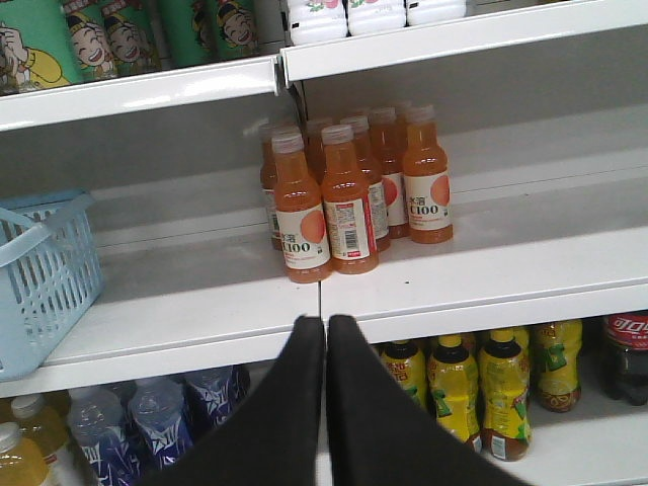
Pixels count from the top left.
- How much distance separates the camera from the spot at (642, 321)?
- 719 millimetres.
- How far off is the spot at (94, 304) from whoever took this picture?
- 715 millimetres.
- Compare the depth of the spot at (69, 161) and the spot at (388, 229). Which is farther?
- The spot at (69, 161).
- Is it more than 1100 millimetres from the camera to the spot at (514, 34)?
- No.
- How far are the spot at (573, 371) and the spot at (94, 304) from each other?
- 709 millimetres.
